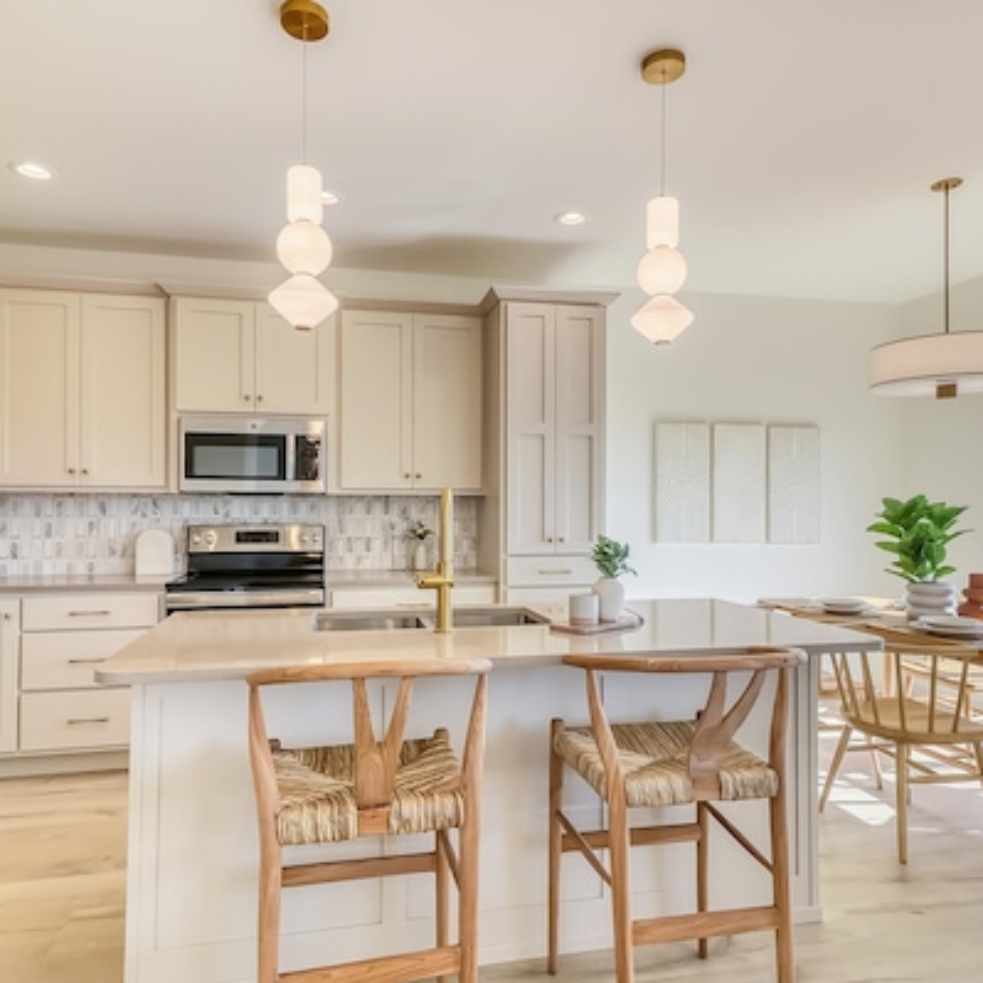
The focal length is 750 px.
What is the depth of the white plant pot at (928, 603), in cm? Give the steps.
Edge pixels: (905, 600), (957, 600)
True size ≈ 21.3 cm
Apparent size = 957 − 905 = 52 px
Distance = focal length × true size / apparent size = 750 × 21.3 / 52 = 307.2 cm
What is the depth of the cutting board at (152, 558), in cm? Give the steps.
Edge pixels: (155, 528), (155, 581)
True size ≈ 27.8 cm
Apparent size = 581 − 528 = 53 px
Distance = focal length × true size / apparent size = 750 × 27.8 / 53 = 393.4 cm
